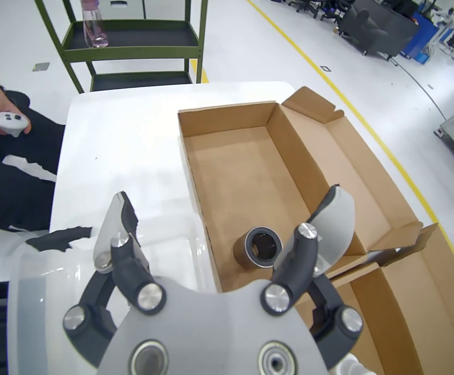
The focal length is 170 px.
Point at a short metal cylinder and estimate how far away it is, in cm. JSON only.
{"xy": [265, 251], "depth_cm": 23.7}
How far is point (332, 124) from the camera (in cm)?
45.2
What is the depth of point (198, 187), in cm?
31.2
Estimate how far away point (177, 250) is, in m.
0.264
